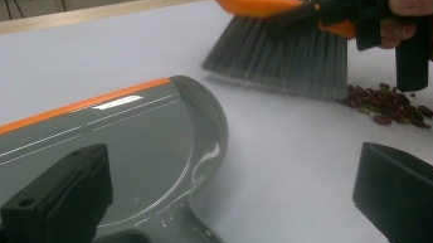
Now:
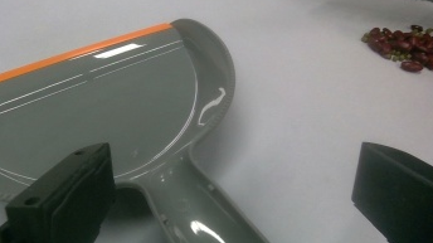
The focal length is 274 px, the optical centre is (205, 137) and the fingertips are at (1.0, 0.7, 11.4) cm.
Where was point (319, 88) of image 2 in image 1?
[303, 140]
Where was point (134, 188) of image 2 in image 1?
[137, 233]
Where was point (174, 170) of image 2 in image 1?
[174, 216]
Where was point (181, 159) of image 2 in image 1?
[181, 206]
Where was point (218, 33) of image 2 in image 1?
[210, 89]
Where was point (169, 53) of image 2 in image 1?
[167, 106]
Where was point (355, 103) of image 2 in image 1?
[335, 153]
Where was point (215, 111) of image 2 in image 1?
[211, 163]
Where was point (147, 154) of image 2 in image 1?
[148, 200]
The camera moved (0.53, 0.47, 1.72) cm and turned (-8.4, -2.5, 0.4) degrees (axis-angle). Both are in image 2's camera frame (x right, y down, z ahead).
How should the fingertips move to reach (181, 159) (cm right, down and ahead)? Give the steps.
Match in image 1: (181, 206)
Lens distortion: small
Without the rotation = (181, 206) rotated by (8.4, 2.5, -0.4) degrees = (194, 164)
Parallax in x = 194 - 181 = 13 px
Pixels from centre = 194 - 205 = -11 px
Depth = (focal length · move right - pixels from centre · move ahead) / parallax = (274 · 0.53 - (-11) · 1.72) / 13 = (145.22 - (-18.92)) / 13 = 164.14 / 13 = 12.6 cm
Right of the camera = (x - centre x) · depth / focal length = (181 - 205) · 12.6 / 274 = -1.1 cm
Down from the camera = (y - centre y) · depth / focal length = (159 - 137) · 12.6 / 274 = 1.0 cm
Offset = (right, down, depth) - fingertips = (-1.1, 1.0, 12.6) - (1.0, 0.7, 11.4) = (-2.1, 0.3, 1.2) cm
Is that point where the fingertips would close? maybe
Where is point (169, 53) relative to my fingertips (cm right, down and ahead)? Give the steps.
Match in image 1: (167, 106)
Lens distortion: small
Without the rotation = (167, 106) rotated by (8.4, 2.5, -0.4) degrees = (178, 65)
Parallax in y = 65 - 53 = 12 px
Pixels from centre = 65 - 137 = -72 px
Depth = (focal length · move down - pixels from centre · move ahead) / parallax = (274 · 0.47 - (-72) · 1.72) / 12 = (128.78 - (-123.84)) / 12 = 252.62 / 12 = 21.1 cm
Right of the camera = (x - centre x) · depth / focal length = (169 - 205) · 21.1 / 274 = -2.8 cm
Down from the camera = (y - centre y) · depth / focal length = (53 - 137) · 21.1 / 274 = -6.5 cm
Offset = (right, down, depth) - fingertips = (-2.8, -6.5, 21.1) - (1.0, 0.7, 11.4) = (-3.8, -7.2, 9.7) cm
Is that point where the fingertips would close? no
